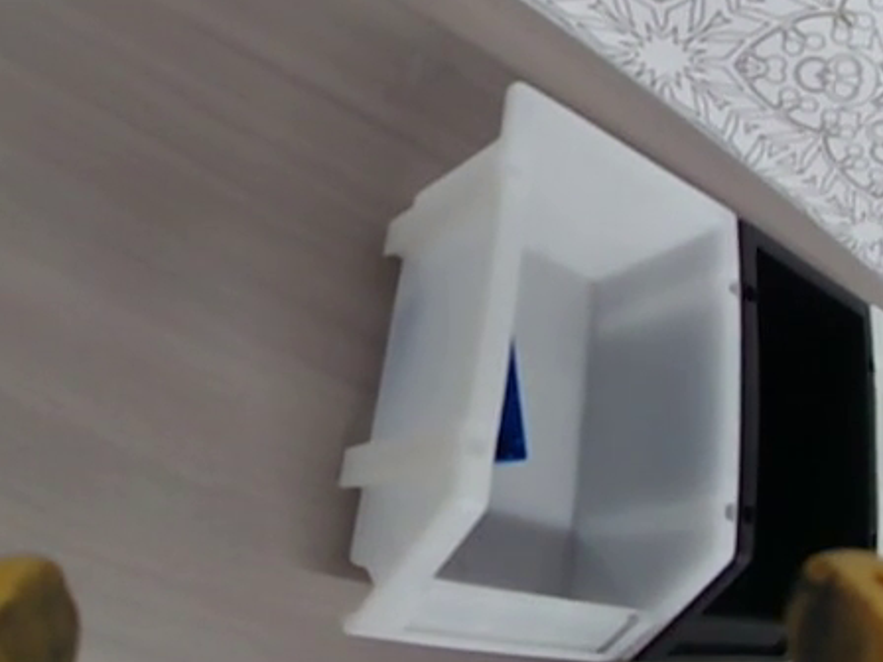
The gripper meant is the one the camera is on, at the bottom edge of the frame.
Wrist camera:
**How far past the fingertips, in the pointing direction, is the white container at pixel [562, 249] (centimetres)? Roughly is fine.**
25 centimetres

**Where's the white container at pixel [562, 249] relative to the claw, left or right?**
right

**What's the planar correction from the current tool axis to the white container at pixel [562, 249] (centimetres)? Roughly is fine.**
right 6 centimetres and down 9 centimetres

